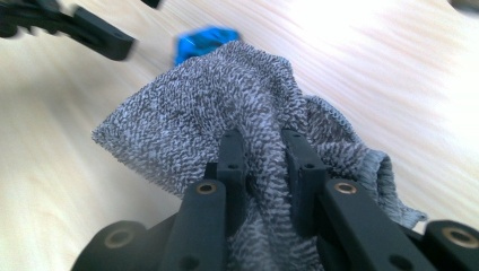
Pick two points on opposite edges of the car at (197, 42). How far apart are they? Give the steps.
True size ≈ 6.0 cm
Edges: (175, 51), (231, 29)
Apparent size = √((231 - 175)² + (51 - 29)²) = 60 px
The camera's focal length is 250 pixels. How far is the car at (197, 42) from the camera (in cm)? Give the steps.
Distance = focal length · true size / apparent size = 250 · 6.0 / 60 = 25.0 cm
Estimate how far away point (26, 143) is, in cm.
23.1
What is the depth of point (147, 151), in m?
0.099
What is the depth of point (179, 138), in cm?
10.0
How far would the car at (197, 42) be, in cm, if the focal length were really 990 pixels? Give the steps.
Distance = focal length · true size / apparent size = 990 · 6.0 / 60 = 99.0 cm
